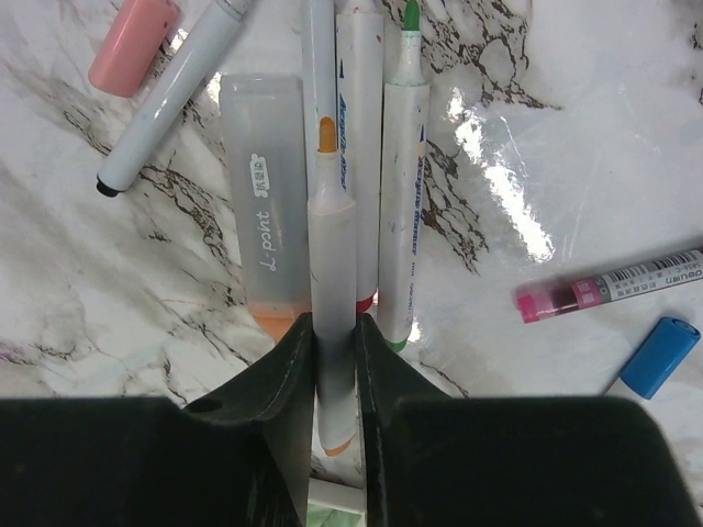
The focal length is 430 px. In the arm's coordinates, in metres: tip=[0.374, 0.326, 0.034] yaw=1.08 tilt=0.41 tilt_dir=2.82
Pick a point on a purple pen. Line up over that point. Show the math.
Purple pen: pixel (540, 302)
Going straight down, the gripper lands at: (336, 322)
Offset right in the image ~ 0.071 m
Offset up in the image ~ 0.005 m
Image right, in the arm's axes = (cos(yaw), sin(yaw)) = (cos(1.08), sin(1.08)) = (0.471, 0.882)
Image up, in the arm's axes = (-sin(yaw), cos(yaw)) = (-0.882, 0.471)
Move = offset right * image right + offset up * image up = 0.071 * (0.471, 0.882) + 0.005 * (-0.882, 0.471) = (0.029, 0.065) m
New position = tip + move = (0.374, 0.326) + (0.029, 0.065) = (0.403, 0.391) m
Length of the move = sqrt(0.029**2 + 0.065**2) = 0.071 m
Lined up before moving (within 0.02 m)? 0.071 >= 0.02, so no
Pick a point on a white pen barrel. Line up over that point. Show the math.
White pen barrel: pixel (205, 43)
Going straight down, the gripper lands at: (336, 322)
Offset right in the image ~ -0.036 m
Offset up in the image ~ 0.086 m
Image right, in the arm's axes = (cos(yaw), sin(yaw)) = (cos(1.08), sin(1.08)) = (0.471, 0.882)
Image up, in the arm's axes = (-sin(yaw), cos(yaw)) = (-0.882, 0.471)
Move = offset right * image right + offset up * image up = -0.036 * (0.471, 0.882) + 0.086 * (-0.882, 0.471) = (-0.093, 0.009) m
New position = tip + move = (0.374, 0.326) + (-0.093, 0.009) = (0.281, 0.335) m
Length of the move = sqrt((-0.093)**2 + 0.009**2) = 0.093 m
Lined up before moving (within 0.02 m)? 0.093 >= 0.02, so no
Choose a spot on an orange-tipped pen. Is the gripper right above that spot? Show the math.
Orange-tipped pen: pixel (327, 129)
Going straight down, the gripper lands at: (336, 322)
Offset right in the image ~ 0.001 m
Offset up in the image ~ 0.068 m
Image right, in the arm's axes = (cos(yaw), sin(yaw)) = (cos(1.08), sin(1.08)) = (0.471, 0.882)
Image up, in the arm's axes = (-sin(yaw), cos(yaw)) = (-0.882, 0.471)
Move = offset right * image right + offset up * image up = 0.001 * (0.471, 0.882) + 0.068 * (-0.882, 0.471) = (-0.060, 0.033) m
New position = tip + move = (0.374, 0.326) + (-0.060, 0.033) = (0.314, 0.359) m
Length of the move = sqrt((-0.060)**2 + 0.033**2) = 0.068 m
Lined up (within 0.02 m)? 0.068 >= 0.02, so no
